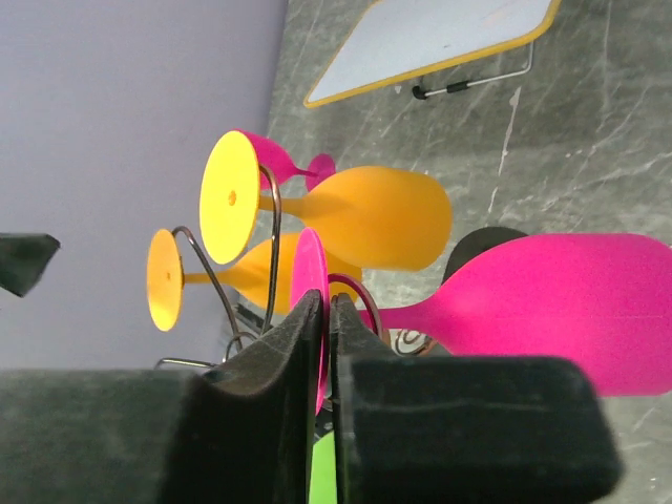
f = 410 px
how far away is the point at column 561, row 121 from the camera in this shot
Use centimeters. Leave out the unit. 42.7
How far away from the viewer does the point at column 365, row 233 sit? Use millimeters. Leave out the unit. 281
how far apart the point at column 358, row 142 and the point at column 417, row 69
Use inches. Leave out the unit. 9.9
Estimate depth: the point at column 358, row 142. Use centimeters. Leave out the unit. 63.8
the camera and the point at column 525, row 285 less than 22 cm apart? Yes
